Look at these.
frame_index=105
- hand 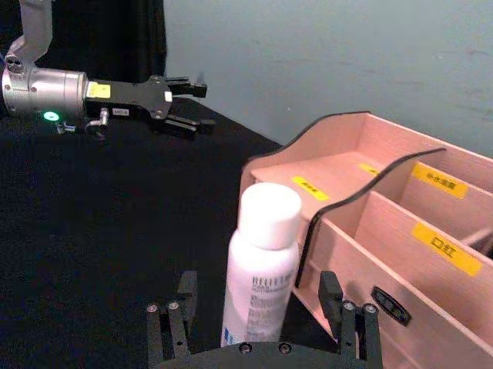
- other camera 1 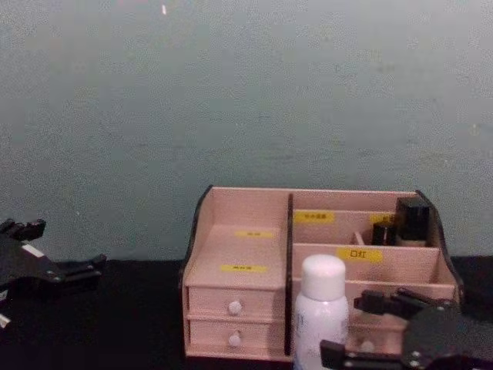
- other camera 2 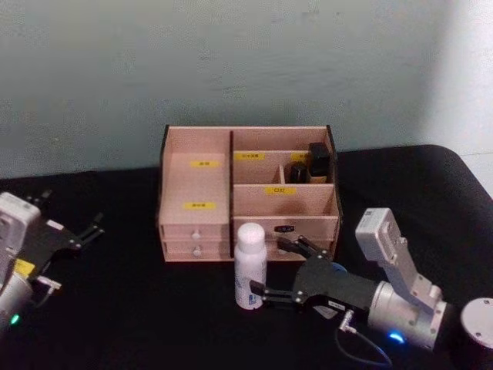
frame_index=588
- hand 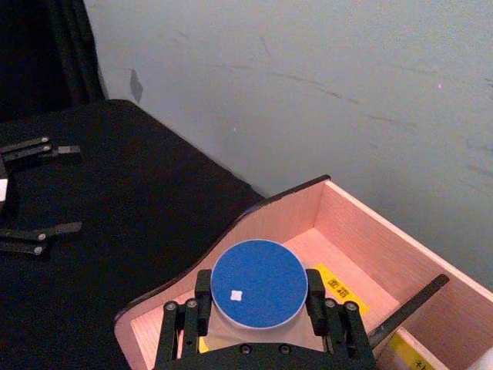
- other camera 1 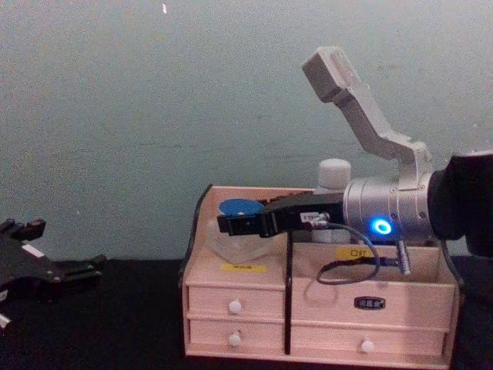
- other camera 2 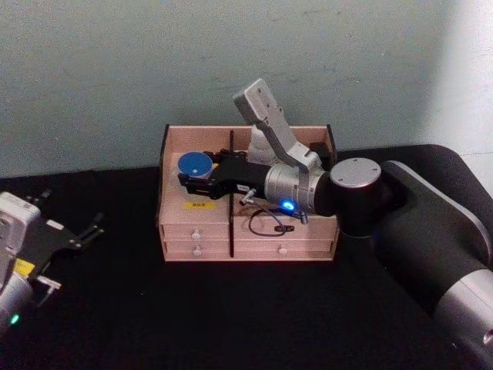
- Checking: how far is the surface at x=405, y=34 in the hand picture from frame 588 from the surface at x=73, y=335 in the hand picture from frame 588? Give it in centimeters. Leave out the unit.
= 38.4
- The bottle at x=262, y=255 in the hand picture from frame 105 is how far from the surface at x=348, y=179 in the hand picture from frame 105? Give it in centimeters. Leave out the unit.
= 20.1
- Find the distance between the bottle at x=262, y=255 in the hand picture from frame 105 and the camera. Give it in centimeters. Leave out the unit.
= 17.2
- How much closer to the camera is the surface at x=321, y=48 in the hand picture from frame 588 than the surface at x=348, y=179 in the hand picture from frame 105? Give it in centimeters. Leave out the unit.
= 5.0
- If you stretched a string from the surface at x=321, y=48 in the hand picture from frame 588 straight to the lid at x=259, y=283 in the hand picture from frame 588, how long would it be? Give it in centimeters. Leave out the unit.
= 23.8
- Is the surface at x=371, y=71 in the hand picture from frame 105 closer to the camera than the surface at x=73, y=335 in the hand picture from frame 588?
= no
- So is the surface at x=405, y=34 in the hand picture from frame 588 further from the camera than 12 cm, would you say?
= yes
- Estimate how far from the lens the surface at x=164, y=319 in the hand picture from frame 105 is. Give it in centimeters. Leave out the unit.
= 13.5
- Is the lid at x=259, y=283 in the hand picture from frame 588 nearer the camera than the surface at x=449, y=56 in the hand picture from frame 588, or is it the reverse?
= lid at x=259, y=283 in the hand picture from frame 588
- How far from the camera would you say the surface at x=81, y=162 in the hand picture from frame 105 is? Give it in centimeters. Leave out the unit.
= 49.4
